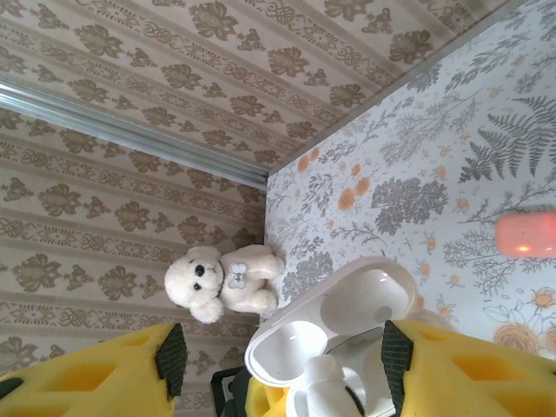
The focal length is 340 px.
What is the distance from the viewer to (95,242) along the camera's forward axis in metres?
0.665

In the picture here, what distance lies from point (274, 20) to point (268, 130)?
0.279 m

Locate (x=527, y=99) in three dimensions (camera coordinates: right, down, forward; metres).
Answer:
(0.281, -0.124, 0.382)

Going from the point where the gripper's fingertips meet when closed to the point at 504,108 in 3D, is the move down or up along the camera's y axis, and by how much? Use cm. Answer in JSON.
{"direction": "up", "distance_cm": 15.5}

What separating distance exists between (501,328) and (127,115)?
0.746m

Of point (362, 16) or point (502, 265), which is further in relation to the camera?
point (362, 16)

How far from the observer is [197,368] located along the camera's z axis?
0.703 metres

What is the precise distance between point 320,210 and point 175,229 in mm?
335

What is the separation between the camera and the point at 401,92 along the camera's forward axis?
0.549 m

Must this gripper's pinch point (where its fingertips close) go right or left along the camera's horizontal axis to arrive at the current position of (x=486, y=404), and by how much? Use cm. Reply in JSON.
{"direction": "right", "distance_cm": 3.2}

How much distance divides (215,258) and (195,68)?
0.359 metres

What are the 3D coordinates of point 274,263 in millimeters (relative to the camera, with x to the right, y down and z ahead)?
(-11, 114, 701)

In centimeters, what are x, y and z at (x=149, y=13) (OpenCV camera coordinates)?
(-19.2, -28.6, 49.4)

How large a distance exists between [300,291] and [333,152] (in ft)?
0.906

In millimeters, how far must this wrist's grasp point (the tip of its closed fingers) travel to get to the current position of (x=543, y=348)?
348

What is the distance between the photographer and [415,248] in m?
0.458

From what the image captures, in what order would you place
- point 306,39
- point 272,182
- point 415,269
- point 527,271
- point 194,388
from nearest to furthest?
1. point 527,271
2. point 415,269
3. point 306,39
4. point 194,388
5. point 272,182

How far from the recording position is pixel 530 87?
383mm

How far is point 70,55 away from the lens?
0.573 m

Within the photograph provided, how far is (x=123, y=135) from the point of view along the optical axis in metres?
0.742

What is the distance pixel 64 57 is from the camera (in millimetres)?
577

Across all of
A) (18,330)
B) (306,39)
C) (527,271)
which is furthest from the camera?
(18,330)

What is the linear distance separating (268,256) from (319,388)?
61.4cm

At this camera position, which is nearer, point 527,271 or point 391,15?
point 527,271

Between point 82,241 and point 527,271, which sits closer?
point 527,271

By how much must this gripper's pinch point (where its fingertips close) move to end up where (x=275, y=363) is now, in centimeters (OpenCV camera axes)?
(-0.3, 1.4, 1.5)

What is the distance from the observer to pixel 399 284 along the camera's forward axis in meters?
0.095
